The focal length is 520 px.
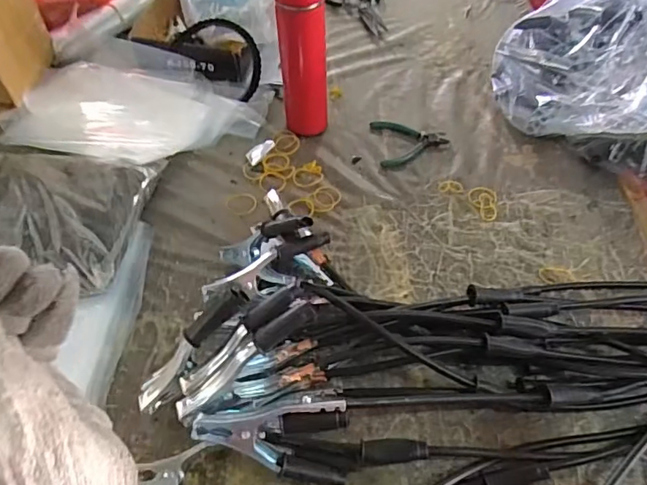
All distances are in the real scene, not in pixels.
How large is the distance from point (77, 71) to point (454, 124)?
619 mm

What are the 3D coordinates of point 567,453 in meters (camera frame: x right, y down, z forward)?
(0.242, 0.209, 0.504)

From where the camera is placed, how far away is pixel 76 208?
62.8 centimetres

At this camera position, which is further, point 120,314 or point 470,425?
point 120,314

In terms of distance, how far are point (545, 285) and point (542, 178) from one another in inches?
7.65

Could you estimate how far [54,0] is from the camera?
89.7 centimetres

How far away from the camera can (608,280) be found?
2.083 feet

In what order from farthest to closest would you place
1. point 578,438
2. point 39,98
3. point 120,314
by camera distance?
point 39,98 → point 120,314 → point 578,438

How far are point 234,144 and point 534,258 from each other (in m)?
0.459

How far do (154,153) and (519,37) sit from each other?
61.8 cm

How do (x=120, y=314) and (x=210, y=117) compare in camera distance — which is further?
(x=210, y=117)

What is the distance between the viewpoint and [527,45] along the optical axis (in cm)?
82.5

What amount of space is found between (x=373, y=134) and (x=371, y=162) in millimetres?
63

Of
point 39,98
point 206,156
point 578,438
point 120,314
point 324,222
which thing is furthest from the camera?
point 39,98

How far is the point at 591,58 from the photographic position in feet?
2.545

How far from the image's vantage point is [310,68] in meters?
0.721

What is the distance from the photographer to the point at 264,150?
2.506 ft

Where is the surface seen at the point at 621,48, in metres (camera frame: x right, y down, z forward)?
(0.432, -0.281, 0.731)

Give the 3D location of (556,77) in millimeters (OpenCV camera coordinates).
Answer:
(352, -250, 766)

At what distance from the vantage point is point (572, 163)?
766mm

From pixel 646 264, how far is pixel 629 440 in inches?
9.90

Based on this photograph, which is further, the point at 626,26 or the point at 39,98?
the point at 39,98

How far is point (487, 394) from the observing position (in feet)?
1.672
